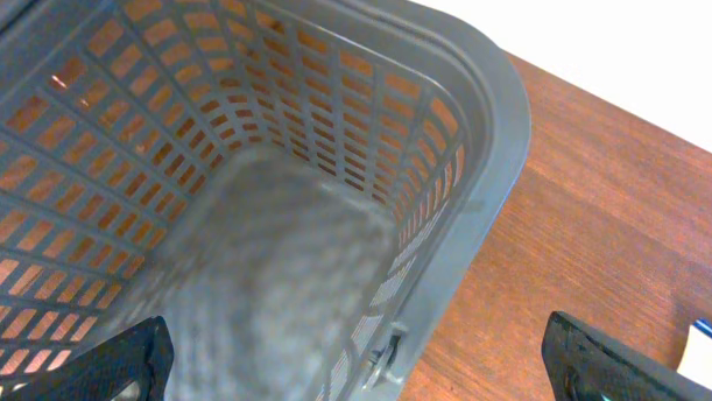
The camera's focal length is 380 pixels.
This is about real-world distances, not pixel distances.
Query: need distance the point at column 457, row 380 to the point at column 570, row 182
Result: The Euclidean distance from the point at column 457, row 380 to the point at column 570, row 182 measures 278 millimeters.
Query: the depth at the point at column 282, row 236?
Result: Seen from the camera, the point at column 282, row 236 lies at a depth of 433 millimeters.
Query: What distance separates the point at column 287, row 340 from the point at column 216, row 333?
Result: The estimated distance from the point at column 216, row 333 to the point at column 287, row 340 is 76 millimeters.
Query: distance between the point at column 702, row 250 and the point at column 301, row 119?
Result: The direct distance between the point at column 702, row 250 and the point at column 301, row 119 works out to 484 millimeters.
